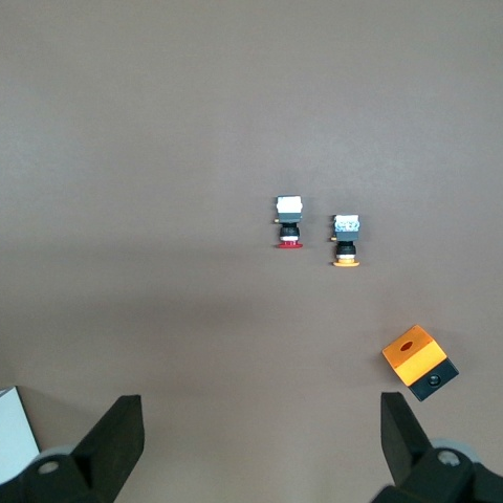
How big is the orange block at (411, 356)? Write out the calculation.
True size: about 7.0 cm
Endpoints: (394, 369), (434, 339)
Apparent size = sqrt((434 - 394)^2 + (369 - 339)^2) = 50 px
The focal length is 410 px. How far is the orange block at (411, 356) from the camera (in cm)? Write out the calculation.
Depth = focal length * true size / apparent size = 410 * 7.0 / 50 = 57.4 cm
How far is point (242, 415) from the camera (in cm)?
65.8
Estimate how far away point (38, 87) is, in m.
0.584
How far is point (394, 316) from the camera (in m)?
0.638
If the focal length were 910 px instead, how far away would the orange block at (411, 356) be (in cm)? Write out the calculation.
Depth = focal length * true size / apparent size = 910 * 7.0 / 50 = 127.4 cm
